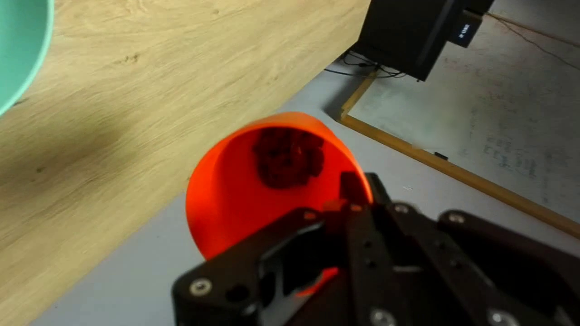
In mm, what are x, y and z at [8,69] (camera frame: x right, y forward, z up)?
(-169, 199, 57)

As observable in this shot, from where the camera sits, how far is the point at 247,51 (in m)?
0.517

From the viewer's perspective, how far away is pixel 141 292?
2.127 feet

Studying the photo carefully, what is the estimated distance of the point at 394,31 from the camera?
45.98 inches

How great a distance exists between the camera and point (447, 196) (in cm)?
104.5

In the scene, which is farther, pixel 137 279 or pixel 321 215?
pixel 137 279

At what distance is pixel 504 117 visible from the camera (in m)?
1.322

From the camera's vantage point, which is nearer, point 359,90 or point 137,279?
point 137,279

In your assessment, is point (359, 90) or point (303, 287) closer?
point (303, 287)

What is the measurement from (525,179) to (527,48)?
1042 mm

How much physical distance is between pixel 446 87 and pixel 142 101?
135.2 centimetres

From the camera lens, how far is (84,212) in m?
0.377

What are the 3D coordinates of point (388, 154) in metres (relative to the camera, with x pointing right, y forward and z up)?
(0.330, 1.135, 0.035)

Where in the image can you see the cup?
(235, 181)

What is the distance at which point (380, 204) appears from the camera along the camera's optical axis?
137mm

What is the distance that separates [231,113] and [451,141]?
918 mm

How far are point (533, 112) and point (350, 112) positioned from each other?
0.787 m

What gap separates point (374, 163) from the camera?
3.612ft
